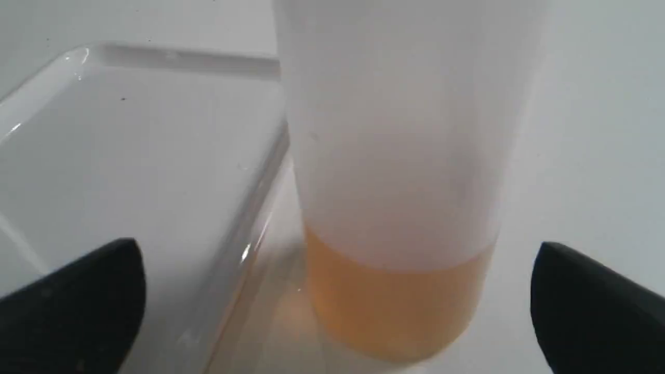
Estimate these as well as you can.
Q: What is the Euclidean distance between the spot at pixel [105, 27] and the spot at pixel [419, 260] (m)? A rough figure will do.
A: Roughly 0.35 m
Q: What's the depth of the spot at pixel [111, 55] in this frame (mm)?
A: Roughly 343 mm
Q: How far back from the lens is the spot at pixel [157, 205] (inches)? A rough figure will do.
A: Roughly 9 in
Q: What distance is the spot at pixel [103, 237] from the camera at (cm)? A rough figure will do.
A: Roughly 22 cm
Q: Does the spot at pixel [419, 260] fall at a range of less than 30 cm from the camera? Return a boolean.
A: True
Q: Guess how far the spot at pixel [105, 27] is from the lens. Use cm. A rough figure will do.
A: Roughly 38 cm
